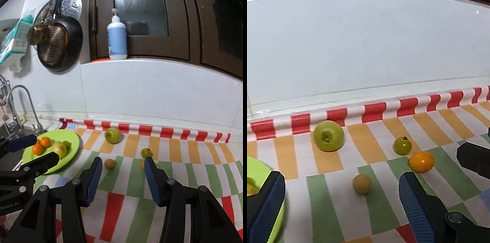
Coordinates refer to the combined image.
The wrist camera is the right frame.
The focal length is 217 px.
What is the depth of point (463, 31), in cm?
39.2
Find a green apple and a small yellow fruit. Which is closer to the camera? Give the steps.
Green apple: at (328, 135), depth ≈ 33.4 cm
Small yellow fruit: at (362, 184), depth ≈ 27.1 cm
Comparison: 27.1 < 33.4
Closer: small yellow fruit
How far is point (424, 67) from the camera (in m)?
0.417
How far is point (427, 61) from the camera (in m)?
0.411
